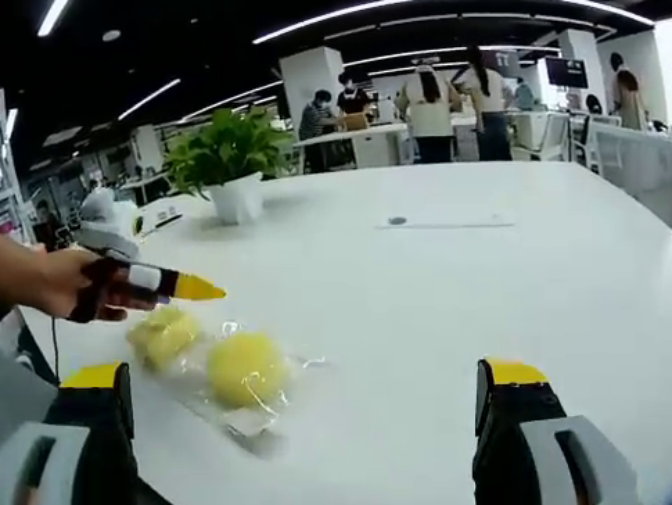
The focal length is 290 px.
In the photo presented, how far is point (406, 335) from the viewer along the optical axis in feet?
1.032

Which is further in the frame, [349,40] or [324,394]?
[349,40]

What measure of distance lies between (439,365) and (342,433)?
0.116 metres

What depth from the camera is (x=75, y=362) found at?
1.014ft

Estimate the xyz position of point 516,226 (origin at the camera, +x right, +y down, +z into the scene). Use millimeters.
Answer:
(348, -44, 482)

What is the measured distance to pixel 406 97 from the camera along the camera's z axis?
2.379m

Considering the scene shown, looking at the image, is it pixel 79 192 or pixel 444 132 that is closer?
pixel 444 132

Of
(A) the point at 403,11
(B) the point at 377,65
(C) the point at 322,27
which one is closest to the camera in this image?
(A) the point at 403,11

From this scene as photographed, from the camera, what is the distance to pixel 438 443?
0.625ft

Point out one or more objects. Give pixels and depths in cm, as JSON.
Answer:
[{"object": "white table", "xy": [455, 298], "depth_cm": 35.1}, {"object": "small dark disc", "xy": [396, 222], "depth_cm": 60.2}, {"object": "potted plant", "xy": [230, 194], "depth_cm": 73.7}, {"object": "rounder block", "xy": [247, 368], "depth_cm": 25.5}, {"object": "paler block", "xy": [166, 333], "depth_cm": 31.8}]

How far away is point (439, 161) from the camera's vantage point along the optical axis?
253.6 cm

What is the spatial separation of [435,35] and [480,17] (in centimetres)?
141.0

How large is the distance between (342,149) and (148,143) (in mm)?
4356

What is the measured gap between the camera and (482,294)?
1.133 ft

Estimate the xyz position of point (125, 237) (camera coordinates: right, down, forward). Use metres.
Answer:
(-0.229, -0.013, 0.259)

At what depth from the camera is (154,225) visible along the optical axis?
0.988 m

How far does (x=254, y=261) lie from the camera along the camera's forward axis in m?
0.554

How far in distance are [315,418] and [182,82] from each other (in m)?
6.166
